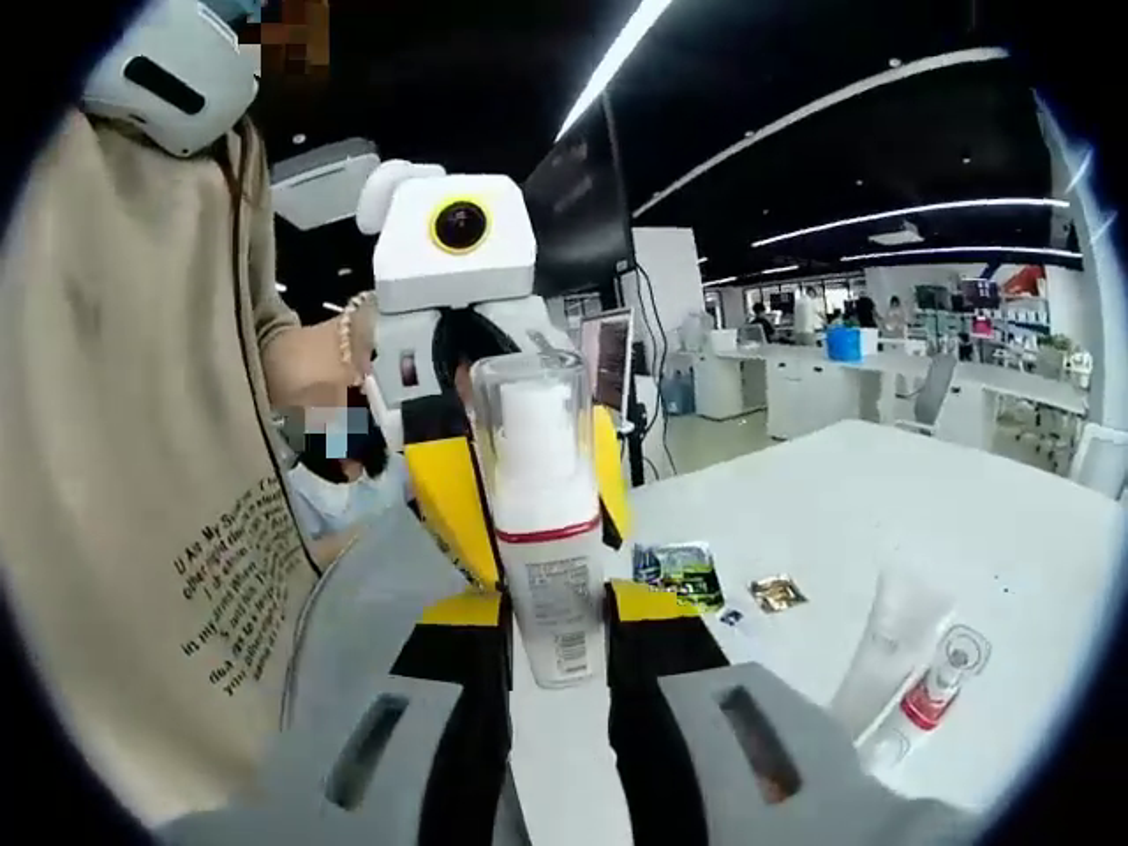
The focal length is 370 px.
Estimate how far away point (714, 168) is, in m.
2.86
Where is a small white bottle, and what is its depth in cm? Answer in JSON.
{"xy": [531, 395], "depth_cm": 7.7}
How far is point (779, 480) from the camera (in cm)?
66.4
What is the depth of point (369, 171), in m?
1.85
